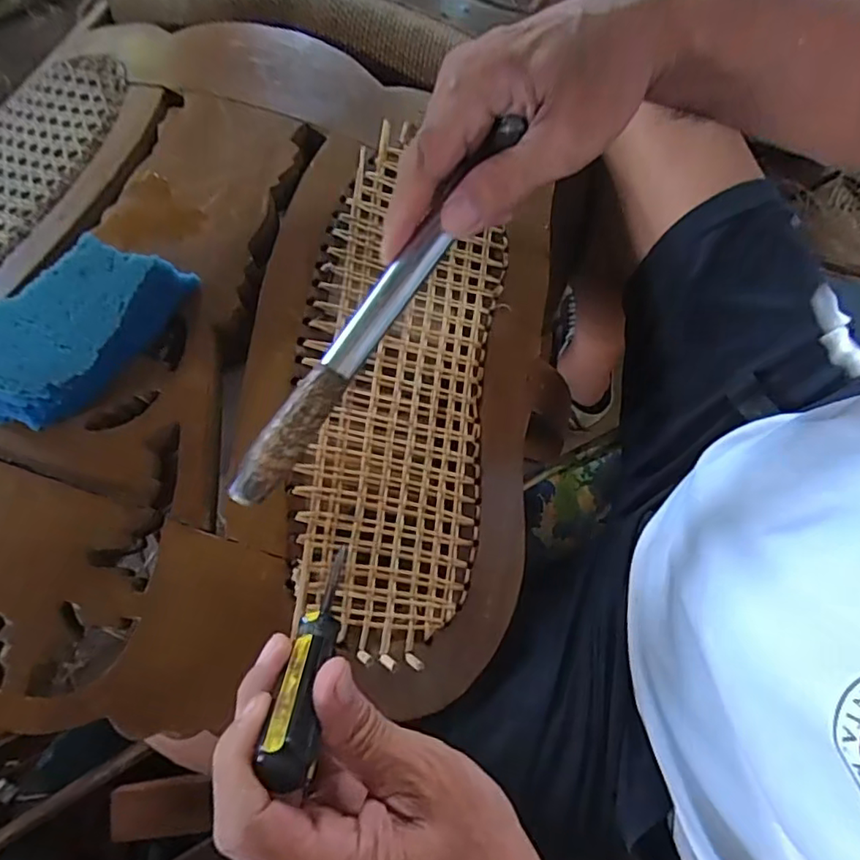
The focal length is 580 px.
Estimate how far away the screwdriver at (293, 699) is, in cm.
26.5
